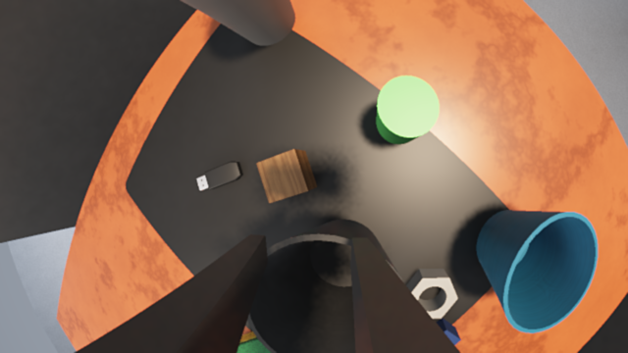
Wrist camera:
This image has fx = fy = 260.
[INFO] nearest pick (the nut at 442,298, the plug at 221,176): the nut
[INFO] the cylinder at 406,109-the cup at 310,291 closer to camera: the cylinder
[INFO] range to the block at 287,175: 19.1 centimetres
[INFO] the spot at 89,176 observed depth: 61.2 centimetres
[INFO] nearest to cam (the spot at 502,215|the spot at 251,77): the spot at 502,215
